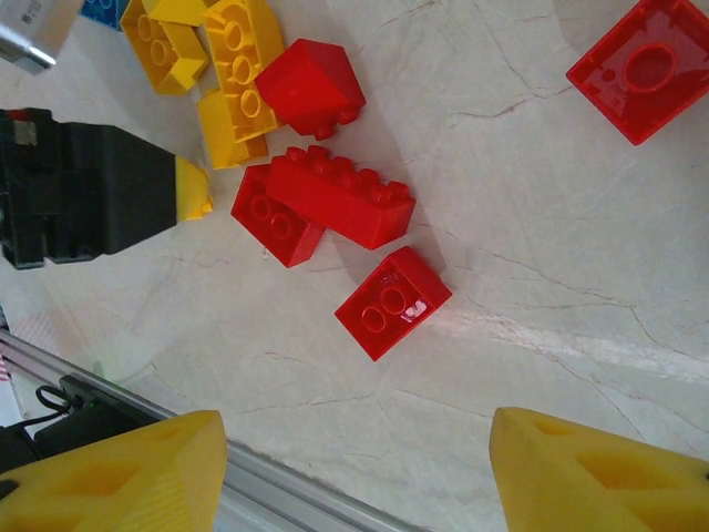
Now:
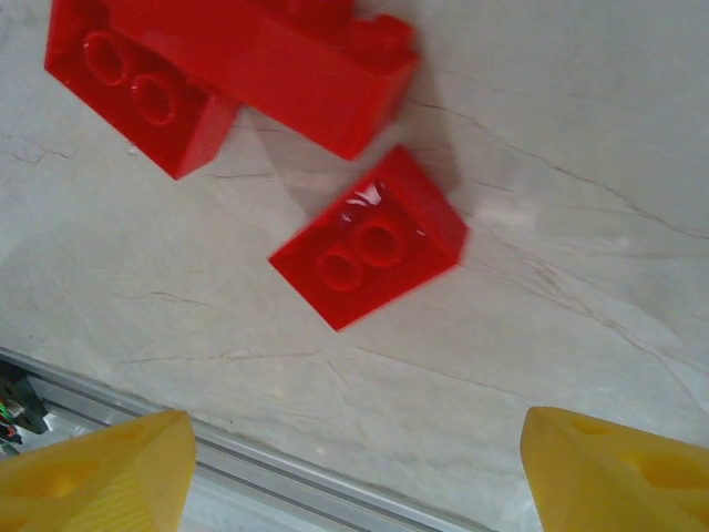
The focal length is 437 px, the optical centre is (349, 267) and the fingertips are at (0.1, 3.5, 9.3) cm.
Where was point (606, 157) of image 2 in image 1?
[520, 248]
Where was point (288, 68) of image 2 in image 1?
[343, 208]
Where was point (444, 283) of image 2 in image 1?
[444, 333]
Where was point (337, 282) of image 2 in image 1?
[373, 326]
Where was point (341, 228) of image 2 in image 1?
[374, 292]
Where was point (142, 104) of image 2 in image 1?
[275, 229]
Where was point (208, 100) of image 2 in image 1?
[307, 225]
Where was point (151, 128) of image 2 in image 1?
[277, 240]
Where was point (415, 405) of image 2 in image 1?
[440, 438]
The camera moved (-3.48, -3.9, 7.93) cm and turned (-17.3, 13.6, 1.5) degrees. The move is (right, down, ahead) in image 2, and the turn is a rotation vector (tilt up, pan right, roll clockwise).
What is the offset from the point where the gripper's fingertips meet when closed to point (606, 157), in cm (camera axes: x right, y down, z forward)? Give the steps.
Same point in image 1: (520, 248)
Lens distortion: small
Corrected for the turn = (520, 248) rotated by (17.3, -13.6, -1.5) degrees = (412, 112)
Parallax in x = 412 - 606 = -194 px
Pixels from centre = 412 - 349 = 63 px
Depth = (focal length × move right - pixels from centre × move ahead) / parallax = (437 × (-3.48) - 63 × 7.93) / (-194) = (-1520.76 - 499.59) / (-194) = -2020.35 / (-194) = 10.4 cm
Right of the camera = (x - centre x) × depth / focal length = (606 - 349) × 10.4 / 437 = 6.1 cm
Down from the camera = (y - centre y) × depth / focal length = (157 - 267) × 10.4 / 437 = -2.6 cm
Offset = (right, down, depth) - fingertips = (6.1, -2.6, 10.4) - (0.1, 3.5, 9.3) = (6.0, -6.1, 1.1) cm
If I closed now, would that point be between the fingertips? no
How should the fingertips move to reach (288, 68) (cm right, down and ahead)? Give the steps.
Same point in image 1: (343, 208)
Lens distortion: small
Corrected for the turn = (343, 208) rotated by (17.3, -13.6, -1.5) degrees = (227, 60)
Parallax in x = 227 - 288 = -61 px
Pixels from centre = 227 - 349 = -122 px
Depth = (focal length × move right - pixels from centre × move ahead) / parallax = (437 × (-3.48) - (-122) × 7.93) / (-61) = (-1520.76 - (-967.46)) / (-61) = -553.3 / (-61) = 9.1 cm
Right of the camera = (x - centre x) × depth / focal length = (288 - 349) × 9.1 / 437 = -1.3 cm
Down from the camera = (y - centre y) × depth / focal length = (68 - 267) × 9.1 / 437 = -4.1 cm
Offset = (right, down, depth) - fingertips = (-1.3, -4.1, 9.1) - (0.1, 3.5, 9.3) = (-1.4, -7.6, -0.2) cm
If I closed now, would that point be between the fingertips? no
